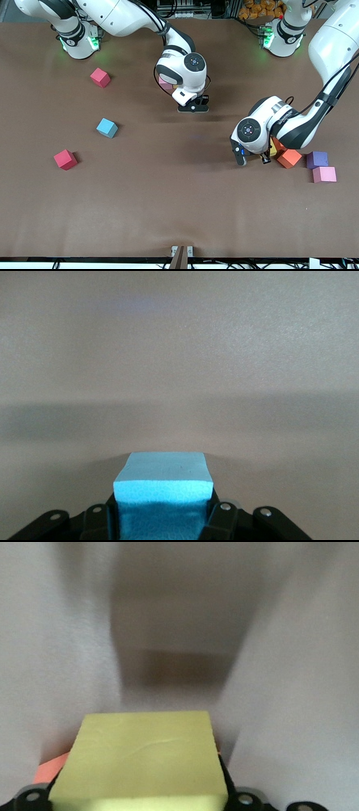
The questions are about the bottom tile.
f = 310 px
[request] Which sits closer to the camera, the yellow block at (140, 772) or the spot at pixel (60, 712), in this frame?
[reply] yellow block at (140, 772)
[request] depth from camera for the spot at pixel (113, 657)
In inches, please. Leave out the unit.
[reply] 7.6
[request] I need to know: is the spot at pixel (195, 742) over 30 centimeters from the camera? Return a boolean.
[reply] false
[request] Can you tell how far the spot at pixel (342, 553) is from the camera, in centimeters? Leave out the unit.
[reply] 15.7
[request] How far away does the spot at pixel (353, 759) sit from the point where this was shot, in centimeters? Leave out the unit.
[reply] 26.6
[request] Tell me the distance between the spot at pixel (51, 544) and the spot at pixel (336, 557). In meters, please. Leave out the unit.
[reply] 0.144
